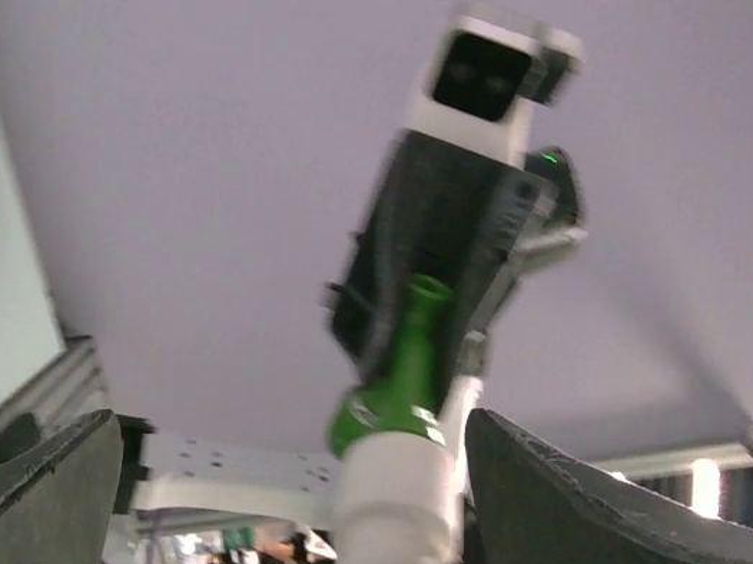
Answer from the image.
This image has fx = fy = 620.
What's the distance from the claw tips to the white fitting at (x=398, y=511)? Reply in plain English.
Distance from the claw tips to the white fitting at (x=398, y=511) is estimated at 4.7 cm.
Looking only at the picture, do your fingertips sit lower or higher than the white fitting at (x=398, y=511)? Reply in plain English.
In the picture, the fingertips appear higher than the white fitting at (x=398, y=511).
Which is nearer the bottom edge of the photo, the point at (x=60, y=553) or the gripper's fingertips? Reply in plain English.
The point at (x=60, y=553) is closer to the bottom edge than the gripper's fingertips.
